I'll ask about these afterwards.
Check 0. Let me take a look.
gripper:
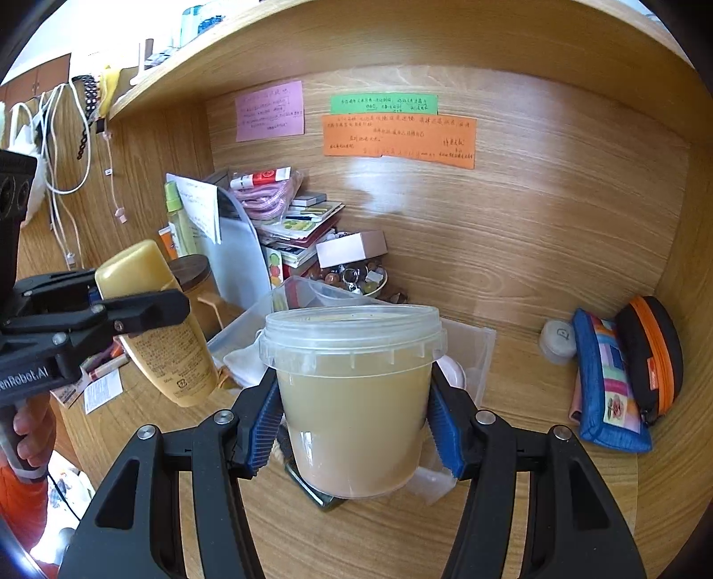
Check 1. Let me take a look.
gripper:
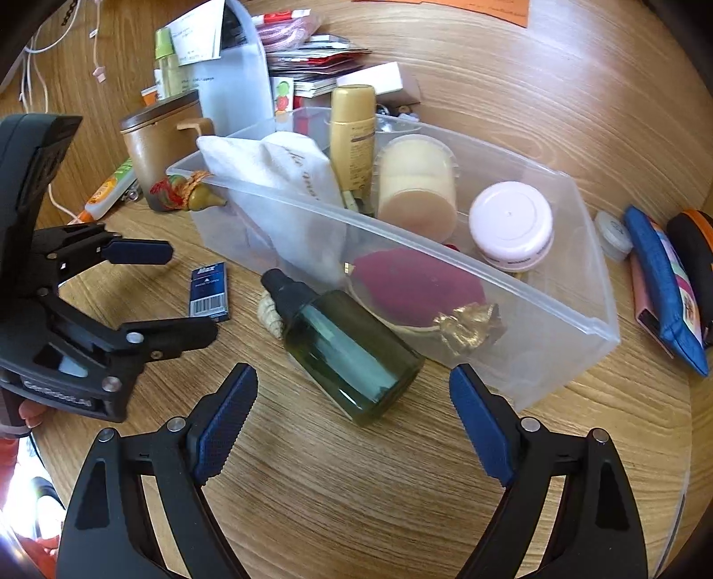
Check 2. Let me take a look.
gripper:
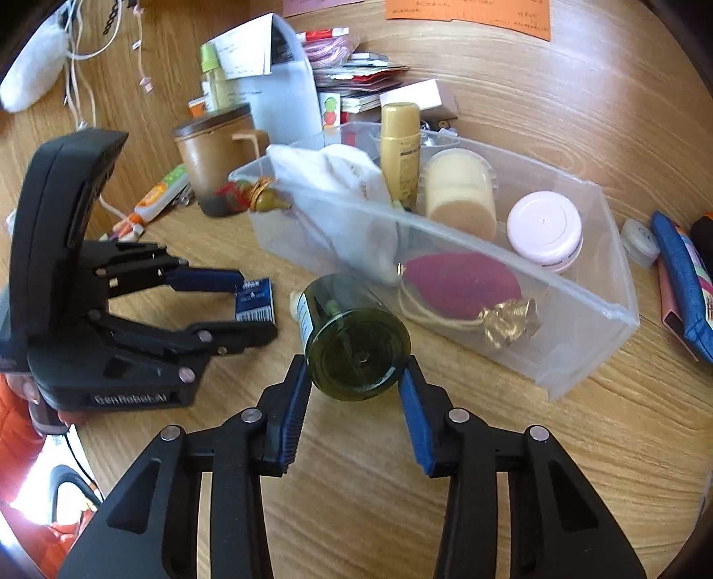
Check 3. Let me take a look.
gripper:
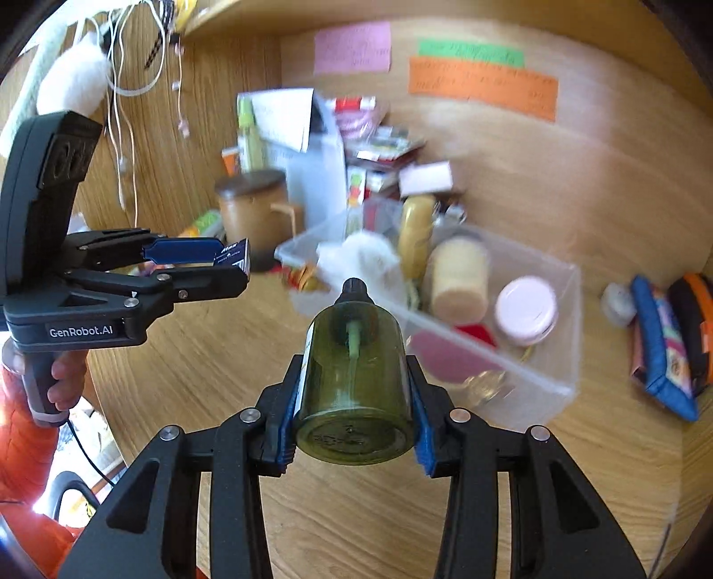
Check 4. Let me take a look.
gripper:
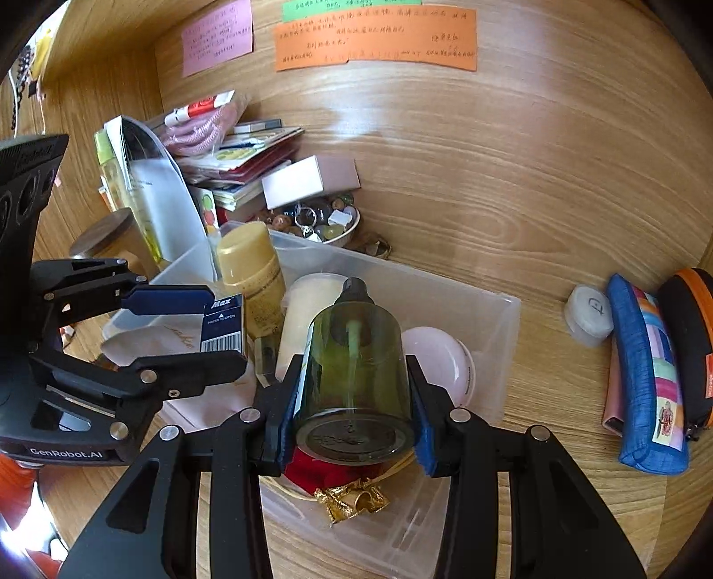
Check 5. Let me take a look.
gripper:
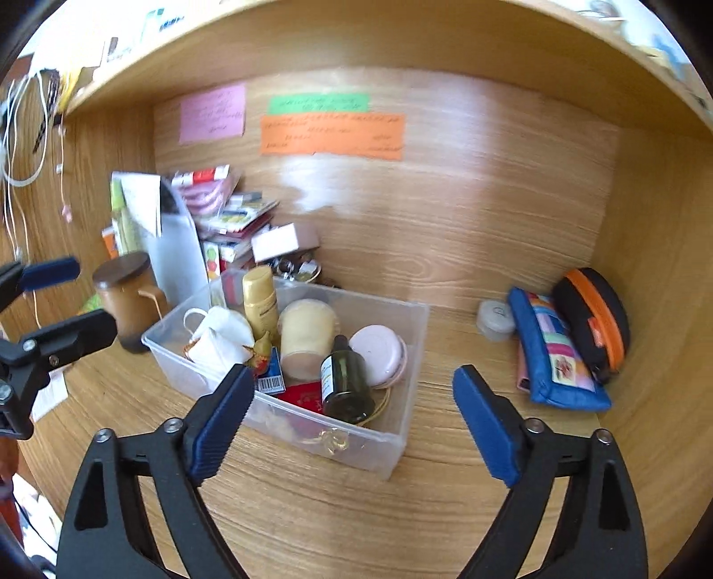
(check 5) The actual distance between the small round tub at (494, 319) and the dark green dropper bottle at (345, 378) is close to 25.6 centimeters.
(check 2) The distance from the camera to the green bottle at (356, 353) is 10.4 centimeters.
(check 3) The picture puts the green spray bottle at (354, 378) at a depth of 7.9 centimeters.
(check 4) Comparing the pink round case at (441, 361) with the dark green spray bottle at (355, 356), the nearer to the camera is the dark green spray bottle.
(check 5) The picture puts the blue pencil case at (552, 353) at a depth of 23.9 centimeters.
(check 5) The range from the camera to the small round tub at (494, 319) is 35.2 centimeters.
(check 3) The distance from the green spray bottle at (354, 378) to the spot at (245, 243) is 13.6 centimeters.
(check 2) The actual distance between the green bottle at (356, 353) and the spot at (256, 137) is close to 21.4 centimeters.
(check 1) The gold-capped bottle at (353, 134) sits 16.4 centimeters from the camera.
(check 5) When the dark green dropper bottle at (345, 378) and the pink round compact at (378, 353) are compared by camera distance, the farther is the pink round compact.
